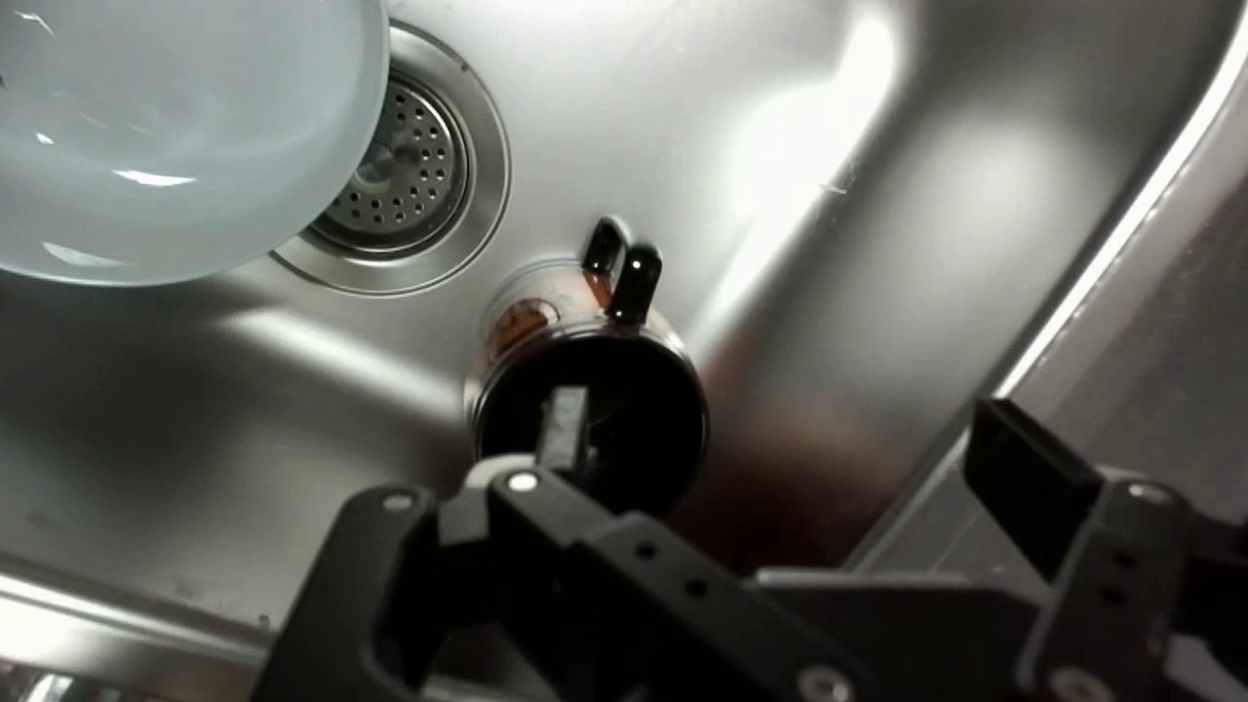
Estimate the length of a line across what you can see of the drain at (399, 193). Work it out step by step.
Real size ≈ 7.3 cm
Edges: (369, 252), (445, 107)
Apparent size = sqrt((445 - 369)^2 + (252 - 107)^2) = 164 px
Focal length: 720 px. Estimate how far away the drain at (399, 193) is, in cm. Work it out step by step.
Depth = focal length * real size / apparent size = 720 * 7.3 / 164 = 32.0 cm
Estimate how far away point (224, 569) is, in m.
0.36
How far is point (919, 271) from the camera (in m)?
0.36
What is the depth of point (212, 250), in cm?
26.0
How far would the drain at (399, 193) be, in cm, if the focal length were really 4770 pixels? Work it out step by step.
Depth = focal length * real size / apparent size = 4770 * 7.3 / 164 = 212.3 cm
